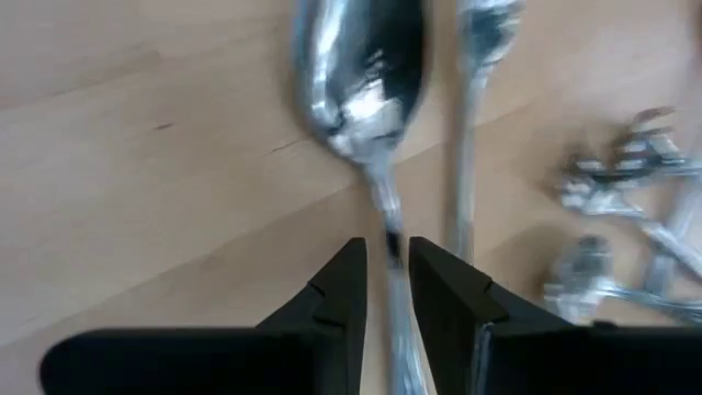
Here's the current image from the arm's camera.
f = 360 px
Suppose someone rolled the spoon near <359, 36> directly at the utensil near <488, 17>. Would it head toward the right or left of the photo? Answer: right
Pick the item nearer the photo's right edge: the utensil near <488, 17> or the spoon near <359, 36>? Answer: the utensil
